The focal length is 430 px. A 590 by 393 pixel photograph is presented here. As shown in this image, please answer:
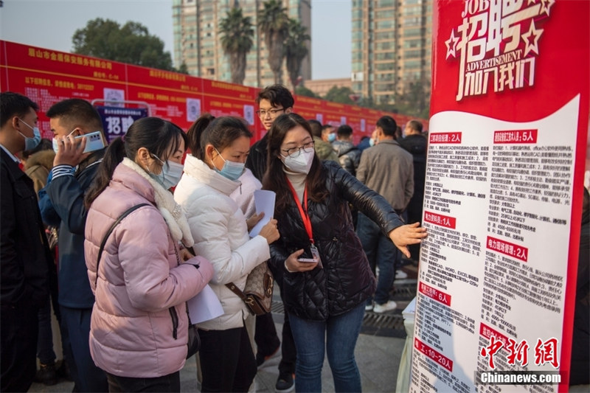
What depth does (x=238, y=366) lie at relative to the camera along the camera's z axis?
89.3 inches

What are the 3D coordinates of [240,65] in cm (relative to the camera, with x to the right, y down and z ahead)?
(-417, -990, 3234)

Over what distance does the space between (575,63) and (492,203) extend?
0.45 metres

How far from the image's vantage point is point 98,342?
5.84 feet

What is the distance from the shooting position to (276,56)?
3334 cm

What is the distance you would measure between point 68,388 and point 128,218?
90.5 inches

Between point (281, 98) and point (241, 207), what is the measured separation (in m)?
0.96

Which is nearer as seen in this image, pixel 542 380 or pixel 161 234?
pixel 542 380

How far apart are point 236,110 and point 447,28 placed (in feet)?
24.0

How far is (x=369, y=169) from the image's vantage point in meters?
4.93

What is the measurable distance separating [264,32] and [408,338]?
3406 cm

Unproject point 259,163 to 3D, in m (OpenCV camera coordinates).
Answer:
(-0.25, -0.24, 3.06)

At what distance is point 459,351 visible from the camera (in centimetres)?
149

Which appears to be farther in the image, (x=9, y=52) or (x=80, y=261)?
(x=9, y=52)

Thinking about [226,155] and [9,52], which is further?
[9,52]

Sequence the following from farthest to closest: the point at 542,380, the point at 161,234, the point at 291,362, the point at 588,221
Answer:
1. the point at 291,362
2. the point at 588,221
3. the point at 161,234
4. the point at 542,380

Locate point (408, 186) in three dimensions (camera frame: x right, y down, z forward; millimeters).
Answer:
(1325, -121, 4992)

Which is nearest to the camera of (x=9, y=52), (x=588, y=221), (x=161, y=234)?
(x=161, y=234)

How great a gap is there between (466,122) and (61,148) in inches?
79.1

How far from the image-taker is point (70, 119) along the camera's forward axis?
239cm

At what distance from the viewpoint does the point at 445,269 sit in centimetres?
155

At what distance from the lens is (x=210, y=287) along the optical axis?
1.99 metres

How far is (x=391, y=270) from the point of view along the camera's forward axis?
15.3 ft
